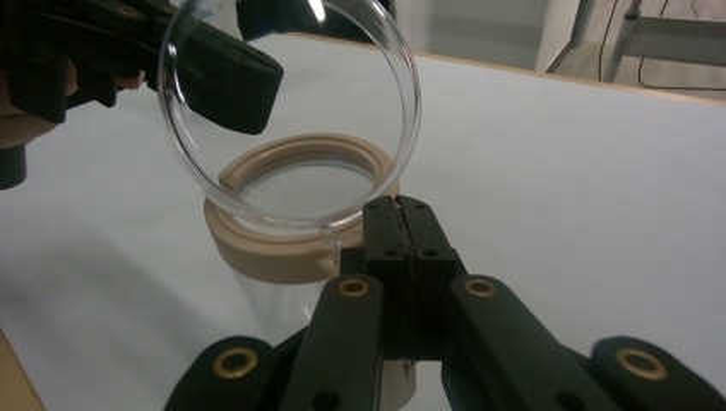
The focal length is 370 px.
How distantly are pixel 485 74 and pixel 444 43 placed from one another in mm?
1485

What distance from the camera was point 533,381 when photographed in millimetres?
49

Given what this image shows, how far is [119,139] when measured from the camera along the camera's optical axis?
39.3cm

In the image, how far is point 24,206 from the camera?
31.7 centimetres

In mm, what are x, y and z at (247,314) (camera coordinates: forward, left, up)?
(218, 67, -64)

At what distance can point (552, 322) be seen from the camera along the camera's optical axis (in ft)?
0.652

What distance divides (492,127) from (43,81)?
32.8 cm

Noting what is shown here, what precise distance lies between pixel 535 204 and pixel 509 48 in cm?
162.2

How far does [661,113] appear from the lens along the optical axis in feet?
1.151

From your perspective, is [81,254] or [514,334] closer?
[514,334]

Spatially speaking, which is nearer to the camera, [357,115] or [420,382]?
[420,382]

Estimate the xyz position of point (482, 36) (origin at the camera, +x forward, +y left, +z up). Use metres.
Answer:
(1.671, -0.539, 0.759)

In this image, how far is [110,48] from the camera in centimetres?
13.5

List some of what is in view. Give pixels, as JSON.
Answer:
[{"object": "beige collar", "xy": [300, 201]}]

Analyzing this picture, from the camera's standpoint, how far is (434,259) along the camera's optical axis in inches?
3.04

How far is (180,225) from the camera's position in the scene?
0.929ft

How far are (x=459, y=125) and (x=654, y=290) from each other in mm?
211

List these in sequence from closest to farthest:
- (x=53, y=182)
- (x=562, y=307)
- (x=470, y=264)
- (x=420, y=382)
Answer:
(x=420, y=382) < (x=562, y=307) < (x=470, y=264) < (x=53, y=182)
